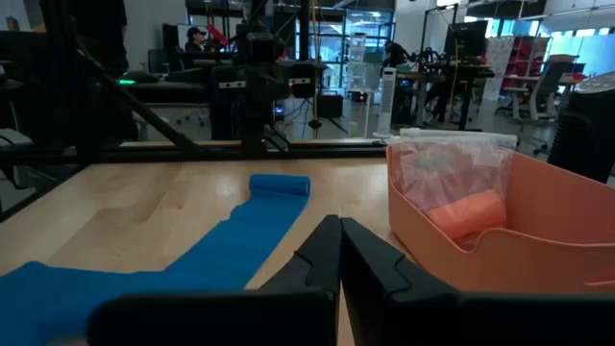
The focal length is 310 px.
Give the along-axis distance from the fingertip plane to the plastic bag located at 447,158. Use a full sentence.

In the gripper's forward direction, the gap from the tips to the plastic bag located at 447,158 measures 0.314 metres.

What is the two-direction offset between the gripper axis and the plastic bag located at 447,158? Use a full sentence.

To center the plastic bag located at 447,158 on the tool axis, the gripper moves 0.178 metres right and 0.074 metres down.

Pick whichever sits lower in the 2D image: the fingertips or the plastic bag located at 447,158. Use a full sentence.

The fingertips are lower in the 2D image.

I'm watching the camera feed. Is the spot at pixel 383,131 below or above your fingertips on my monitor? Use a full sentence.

The spot at pixel 383,131 appears above the fingertips in the frame.

